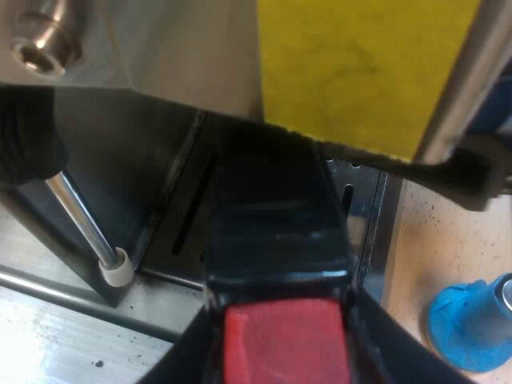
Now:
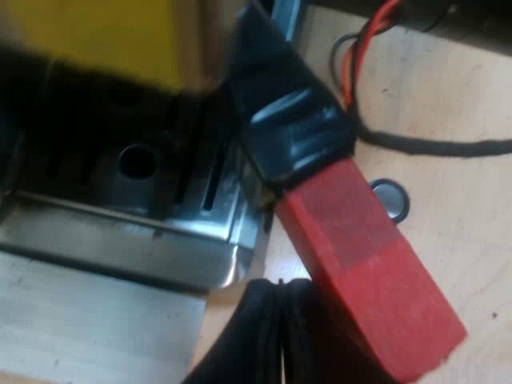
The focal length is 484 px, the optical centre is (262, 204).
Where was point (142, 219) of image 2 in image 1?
hidden
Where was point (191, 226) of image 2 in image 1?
hidden
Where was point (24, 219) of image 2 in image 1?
[147, 296]
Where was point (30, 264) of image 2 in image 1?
[149, 341]
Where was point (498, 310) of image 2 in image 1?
out of view
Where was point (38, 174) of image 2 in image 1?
[162, 254]
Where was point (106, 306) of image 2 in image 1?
out of view
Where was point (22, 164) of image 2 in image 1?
[149, 244]
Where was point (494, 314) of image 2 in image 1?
out of view
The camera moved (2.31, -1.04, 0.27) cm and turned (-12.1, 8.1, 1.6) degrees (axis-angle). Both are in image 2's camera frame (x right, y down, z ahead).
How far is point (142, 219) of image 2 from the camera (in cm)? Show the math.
Match in image 1: hidden, so can't triangulate
Estimated depth ≈ 24.0 cm
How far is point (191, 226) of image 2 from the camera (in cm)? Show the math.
Match in image 1: hidden, so can't triangulate
Estimated depth ≈ 24.3 cm
